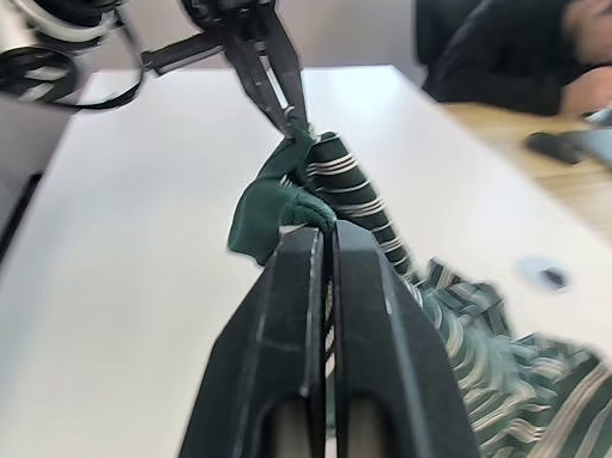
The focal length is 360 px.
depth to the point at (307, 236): 3.3 in
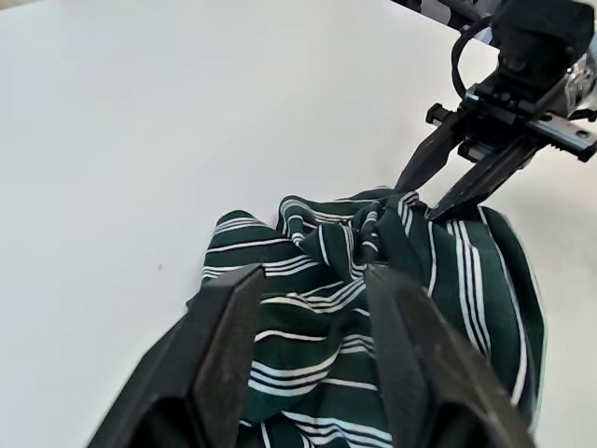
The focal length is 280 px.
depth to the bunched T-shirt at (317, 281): 6.7 in
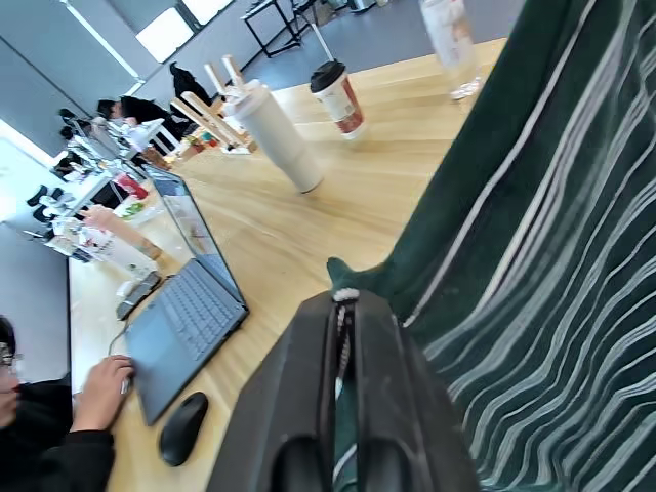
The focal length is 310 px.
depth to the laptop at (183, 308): 25.2 in
